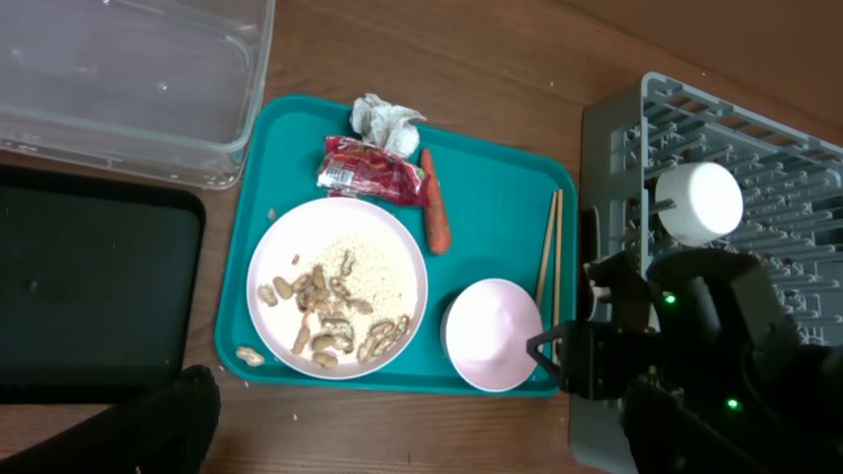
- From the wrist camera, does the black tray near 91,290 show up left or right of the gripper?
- left
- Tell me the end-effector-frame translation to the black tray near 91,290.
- 11.8 inches left, 5.5 inches down, 9.9 inches forward
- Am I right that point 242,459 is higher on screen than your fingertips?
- no
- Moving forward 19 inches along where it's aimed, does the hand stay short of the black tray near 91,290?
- no
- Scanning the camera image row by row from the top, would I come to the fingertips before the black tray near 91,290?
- no
